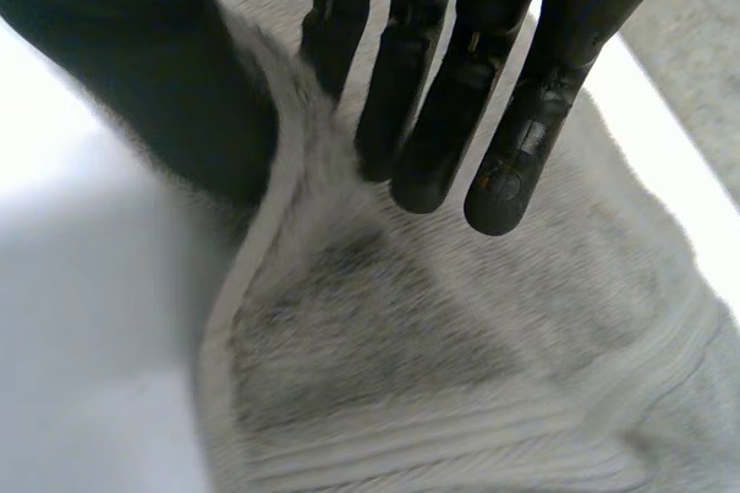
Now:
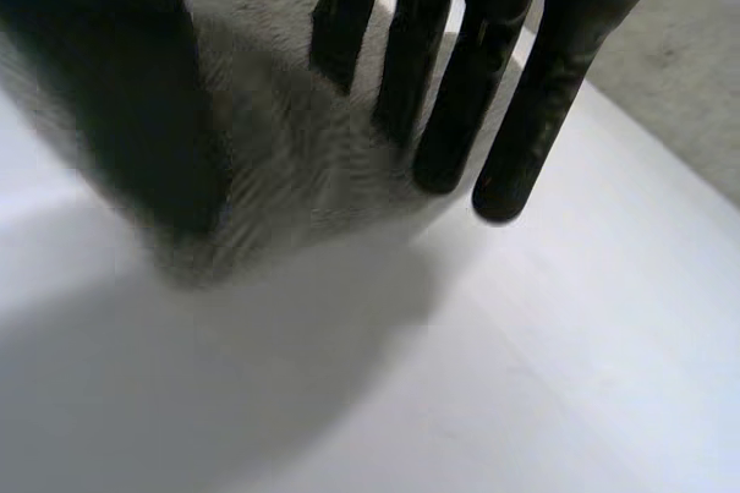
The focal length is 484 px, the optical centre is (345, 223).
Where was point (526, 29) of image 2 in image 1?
hidden
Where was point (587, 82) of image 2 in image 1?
[655, 91]
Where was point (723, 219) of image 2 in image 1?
out of view
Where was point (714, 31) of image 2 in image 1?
out of view
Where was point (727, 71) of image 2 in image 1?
out of view
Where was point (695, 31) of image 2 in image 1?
out of view
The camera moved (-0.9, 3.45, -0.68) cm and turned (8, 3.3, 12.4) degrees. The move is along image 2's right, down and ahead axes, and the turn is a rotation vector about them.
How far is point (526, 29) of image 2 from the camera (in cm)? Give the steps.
In image 1: hidden, so can't triangulate
Estimated depth ~ 63.9 cm
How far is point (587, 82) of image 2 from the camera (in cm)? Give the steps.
In image 1: (655, 91)
Lens distortion: small
Corrected for the turn = (655, 91) rotated by (-8, -3.3, -12.4) degrees = (582, 108)
Disparity in y = 108 - 82 = 26 px
Pixels from centre = 108 - 223 = -115 px
Depth = (focal length * move down - pixels from centre * move ahead) / disparity = (484 * 3.45 - (-115) * (-0.68)) / 26 = (1669.8 - 78.2) / 26 = 1591.6 / 26 = 61.2 cm
